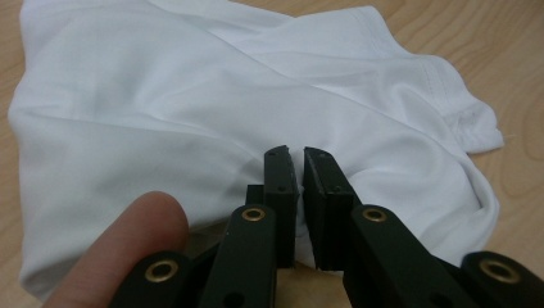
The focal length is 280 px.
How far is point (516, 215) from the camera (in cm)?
10.7
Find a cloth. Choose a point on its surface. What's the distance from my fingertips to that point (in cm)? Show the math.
Where the fingertips would meet: at (295, 172), depth ≈ 11.4 cm
Cloth: at (191, 115), depth ≈ 11.0 cm
Ahead = object depth − fingertip depth = 11.0 − 11.4 = -0.4 cm
Right of the fingertips ≈ -4.1 cm
Down from the fingertips ≈ -2.2 cm
Straight-line distance = √(ahead² + right² + down²) = √((-0.4)² + (-4.1)² + (-2.2)²) = 4.7 cm
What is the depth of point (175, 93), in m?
0.118
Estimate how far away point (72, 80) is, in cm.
10.9
